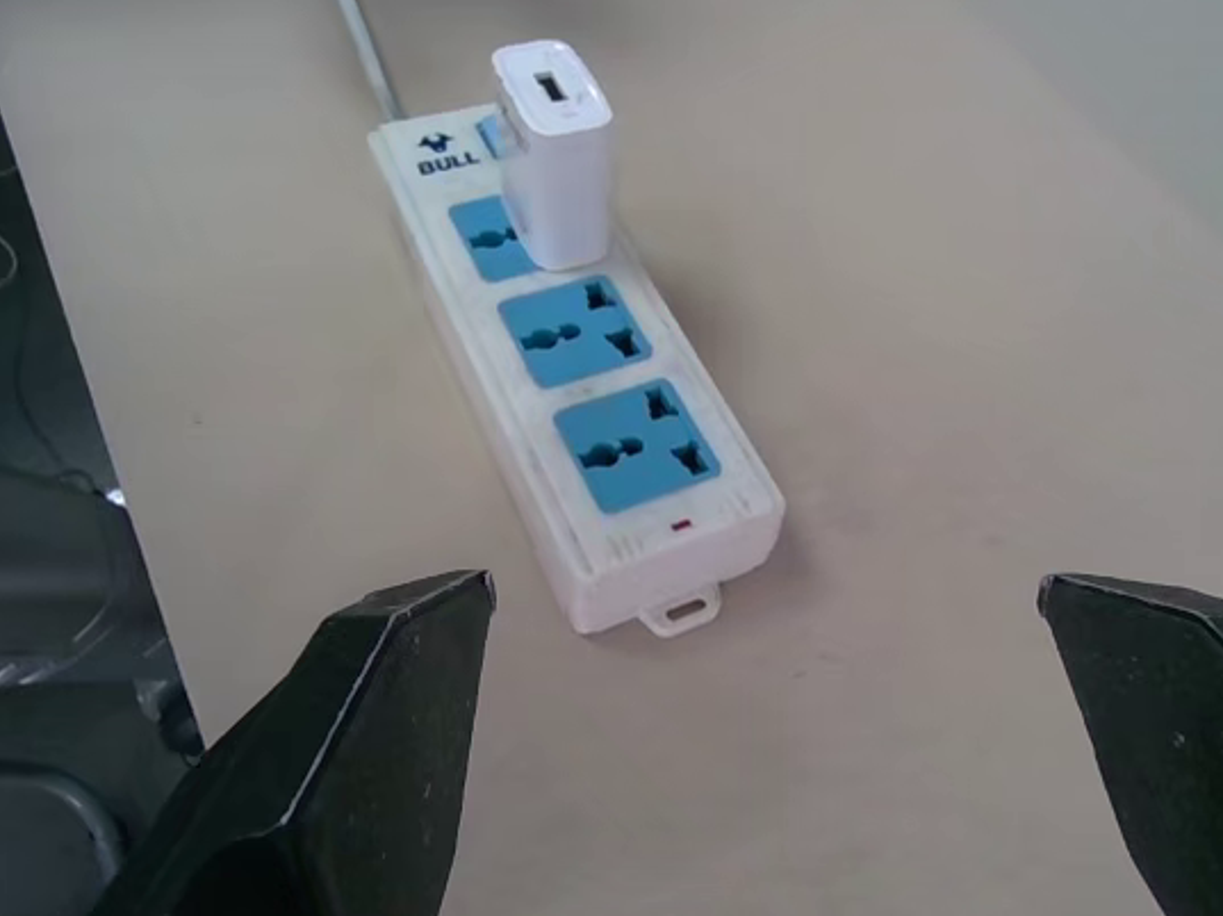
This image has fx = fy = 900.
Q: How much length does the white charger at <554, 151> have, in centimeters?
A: approximately 5.7 cm
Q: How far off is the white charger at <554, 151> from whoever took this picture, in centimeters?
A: approximately 21.8 cm
